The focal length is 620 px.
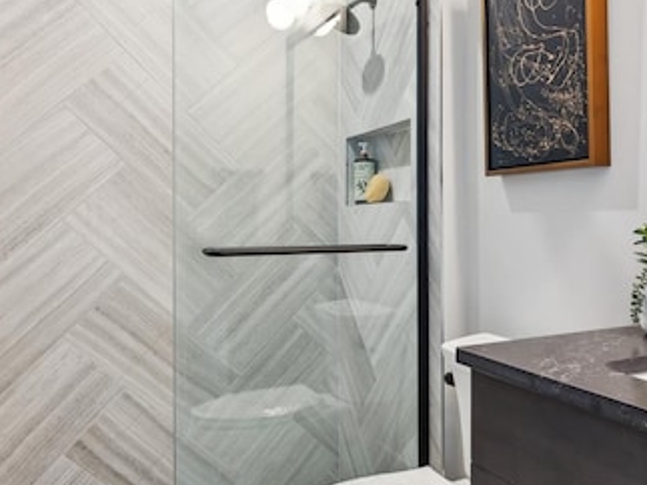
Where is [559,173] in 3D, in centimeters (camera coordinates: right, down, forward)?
(64, -19, 159)

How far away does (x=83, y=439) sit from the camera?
242 centimetres

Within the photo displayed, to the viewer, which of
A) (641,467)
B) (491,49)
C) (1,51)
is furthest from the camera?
(1,51)

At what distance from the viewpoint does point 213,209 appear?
74.9 inches

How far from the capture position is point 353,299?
6.81 feet

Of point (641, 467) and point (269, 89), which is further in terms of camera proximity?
point (269, 89)

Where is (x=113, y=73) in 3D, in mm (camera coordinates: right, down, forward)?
(-746, -621, 2425)

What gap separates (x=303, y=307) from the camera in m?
2.02

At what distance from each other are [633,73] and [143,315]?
190 cm

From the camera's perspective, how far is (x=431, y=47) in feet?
6.70

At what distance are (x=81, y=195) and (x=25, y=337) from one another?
52 centimetres

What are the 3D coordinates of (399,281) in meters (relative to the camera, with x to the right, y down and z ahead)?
(0.26, 0.13, 2.09)

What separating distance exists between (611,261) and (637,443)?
0.80 m

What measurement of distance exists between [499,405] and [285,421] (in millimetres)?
1131

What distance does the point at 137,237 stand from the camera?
2.47m

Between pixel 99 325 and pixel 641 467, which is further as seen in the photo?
pixel 99 325

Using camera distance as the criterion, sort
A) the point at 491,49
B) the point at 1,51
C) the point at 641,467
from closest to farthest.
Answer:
1. the point at 641,467
2. the point at 491,49
3. the point at 1,51

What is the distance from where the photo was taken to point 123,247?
8.05ft

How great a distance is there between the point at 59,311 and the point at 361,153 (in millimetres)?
1217

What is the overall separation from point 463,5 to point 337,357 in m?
1.24

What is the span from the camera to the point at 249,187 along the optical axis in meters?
1.94

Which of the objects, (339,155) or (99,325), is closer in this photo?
(339,155)

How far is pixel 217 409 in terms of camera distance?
193 centimetres
